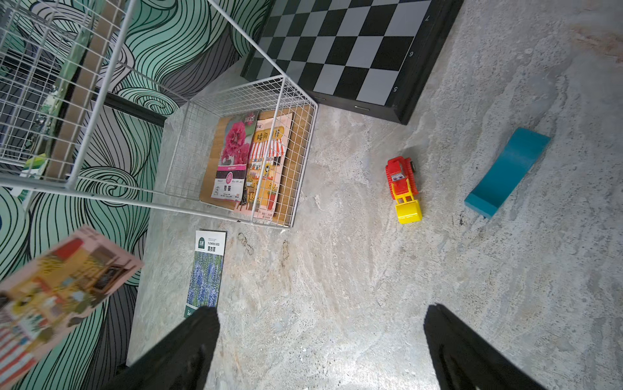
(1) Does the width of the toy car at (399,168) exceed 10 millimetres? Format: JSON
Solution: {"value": true}
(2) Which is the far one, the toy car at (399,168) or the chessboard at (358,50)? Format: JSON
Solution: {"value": "chessboard"}
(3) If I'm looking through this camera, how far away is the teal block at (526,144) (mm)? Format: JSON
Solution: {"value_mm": 193}
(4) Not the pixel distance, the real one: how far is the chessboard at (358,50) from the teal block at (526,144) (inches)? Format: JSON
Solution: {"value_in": 8.5}
